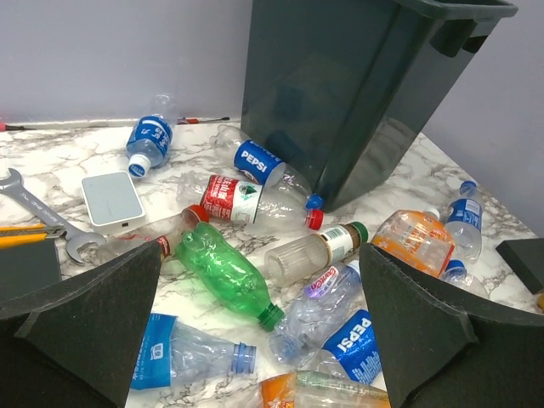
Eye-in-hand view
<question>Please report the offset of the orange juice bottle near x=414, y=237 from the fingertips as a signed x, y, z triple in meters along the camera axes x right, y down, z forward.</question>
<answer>(0.218, 0.026, 0.354)</answer>
